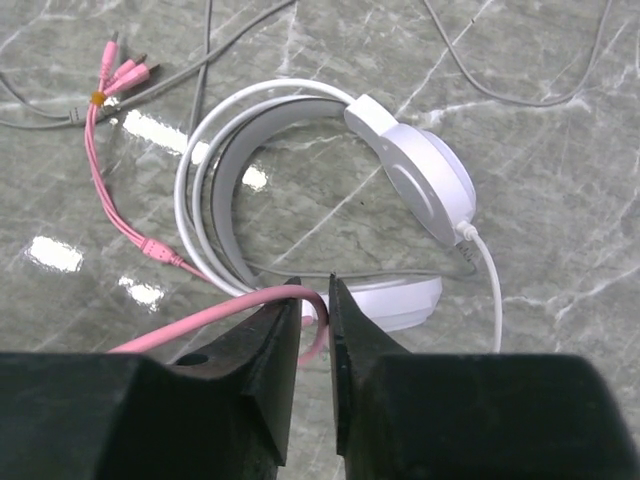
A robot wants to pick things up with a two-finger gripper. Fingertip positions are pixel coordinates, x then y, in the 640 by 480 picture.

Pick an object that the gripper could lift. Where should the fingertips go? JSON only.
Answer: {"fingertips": [[82, 92], [120, 115]]}

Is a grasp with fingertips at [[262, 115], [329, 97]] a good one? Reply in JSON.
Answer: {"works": false, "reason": "too_narrow"}

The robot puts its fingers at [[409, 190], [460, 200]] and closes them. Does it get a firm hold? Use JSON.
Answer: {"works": false, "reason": "too_narrow"}

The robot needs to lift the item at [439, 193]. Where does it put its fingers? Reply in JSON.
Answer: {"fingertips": [[348, 143], [357, 95]]}

